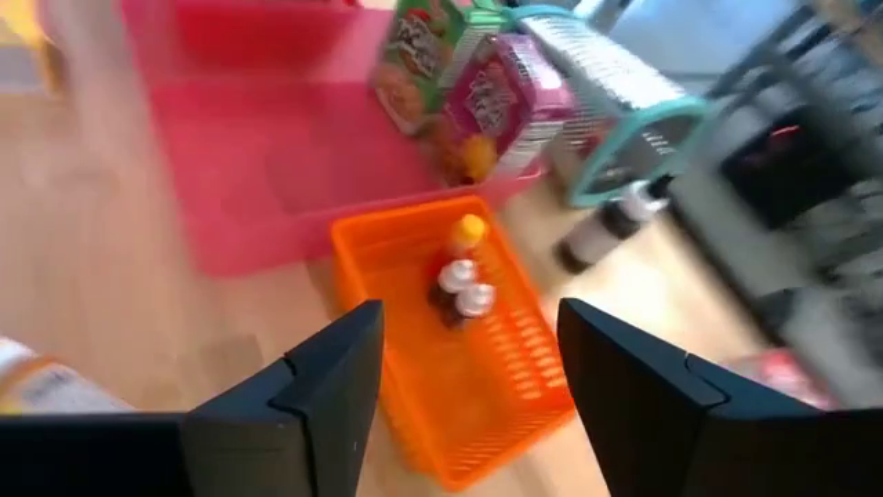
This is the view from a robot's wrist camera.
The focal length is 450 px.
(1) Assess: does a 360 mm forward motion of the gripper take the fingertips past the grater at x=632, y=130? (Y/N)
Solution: Y
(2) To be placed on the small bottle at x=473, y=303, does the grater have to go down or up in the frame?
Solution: down
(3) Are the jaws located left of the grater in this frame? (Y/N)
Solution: Y
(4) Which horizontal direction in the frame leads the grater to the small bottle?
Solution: left
